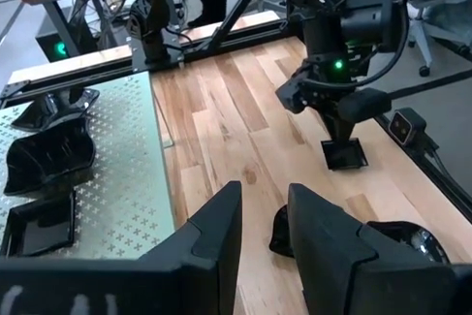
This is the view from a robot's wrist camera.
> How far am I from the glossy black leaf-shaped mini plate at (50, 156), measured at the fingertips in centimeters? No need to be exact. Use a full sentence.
The gap between the jaw tips and the glossy black leaf-shaped mini plate at (50, 156) is about 34 cm.
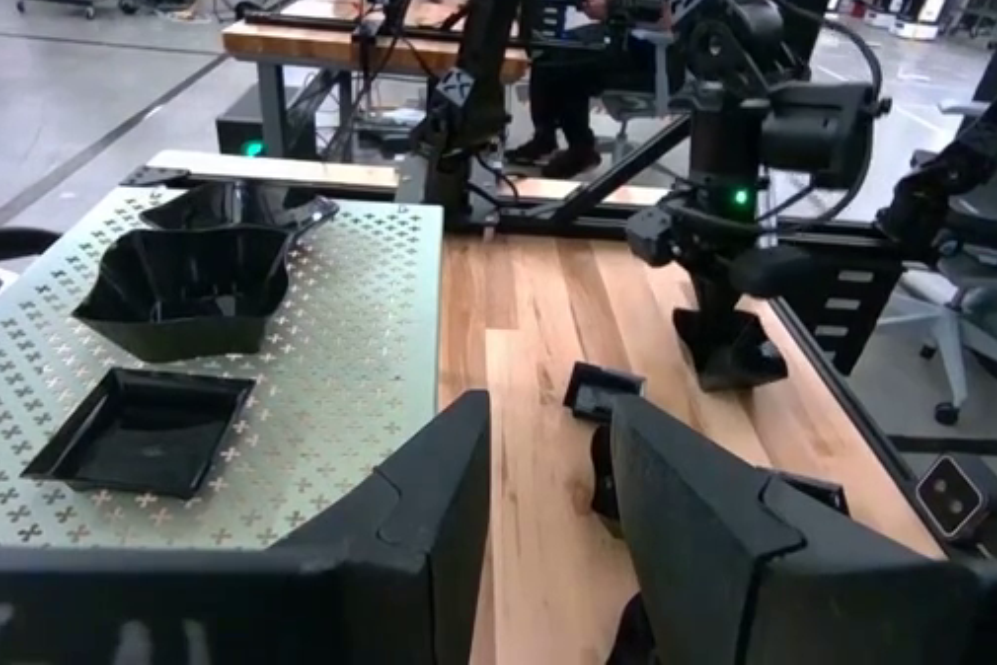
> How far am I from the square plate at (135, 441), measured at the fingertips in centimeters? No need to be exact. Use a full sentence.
The gap between the jaw tips and the square plate at (135, 441) is about 21 cm.
